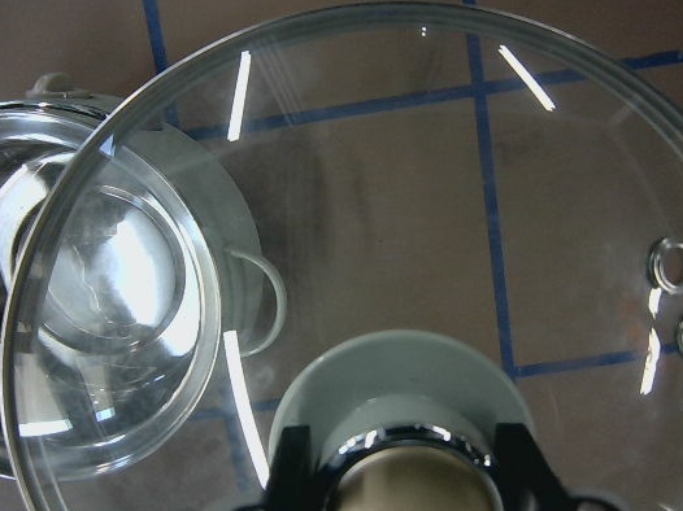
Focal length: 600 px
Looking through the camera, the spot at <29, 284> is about 188 mm away.
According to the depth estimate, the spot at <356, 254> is 427 mm from the camera.
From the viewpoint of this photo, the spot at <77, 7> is 462 mm away.
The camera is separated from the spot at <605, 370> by 429 mm.
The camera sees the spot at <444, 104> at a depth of 409 mm.
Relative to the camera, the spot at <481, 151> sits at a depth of 425 mm.
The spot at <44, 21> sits 466 mm from the camera.
